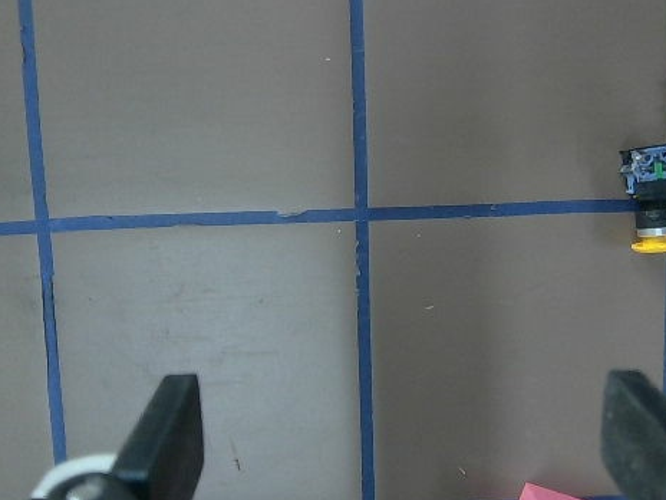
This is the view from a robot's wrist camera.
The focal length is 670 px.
Distance of pixel (590, 275) relative to pixel (306, 496)? In meters, please.
=> 0.280 metres
Distance of pixel (394, 296) relative to pixel (249, 186)? In meters, please.
=> 0.137 metres
Distance of pixel (389, 474) relative to pixel (236, 272)? In meters, please.
=> 0.199 metres
